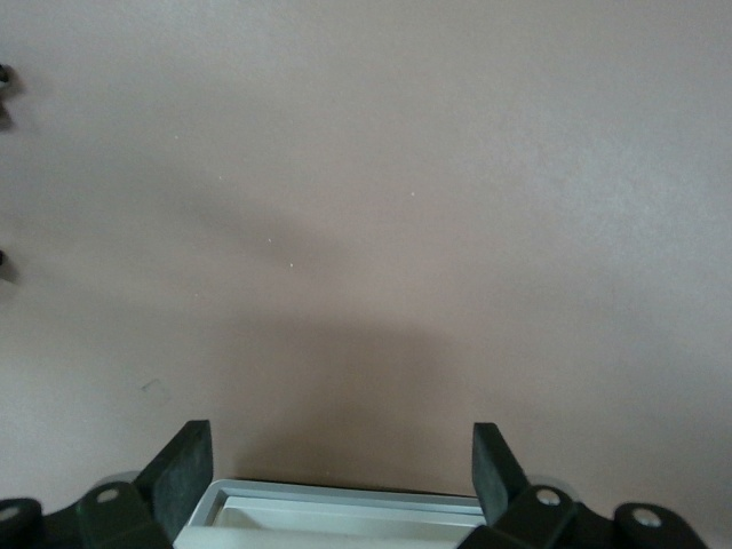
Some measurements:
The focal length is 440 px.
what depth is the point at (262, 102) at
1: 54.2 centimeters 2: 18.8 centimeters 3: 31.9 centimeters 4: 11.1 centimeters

3

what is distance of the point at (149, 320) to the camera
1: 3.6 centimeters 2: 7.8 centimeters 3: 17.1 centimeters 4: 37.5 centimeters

4

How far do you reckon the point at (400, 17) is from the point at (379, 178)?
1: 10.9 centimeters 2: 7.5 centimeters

1

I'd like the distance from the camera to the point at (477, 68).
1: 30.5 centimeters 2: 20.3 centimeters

1

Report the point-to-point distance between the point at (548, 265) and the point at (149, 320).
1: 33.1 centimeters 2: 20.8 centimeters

1

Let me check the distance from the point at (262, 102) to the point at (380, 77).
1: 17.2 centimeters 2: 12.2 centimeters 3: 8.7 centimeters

3

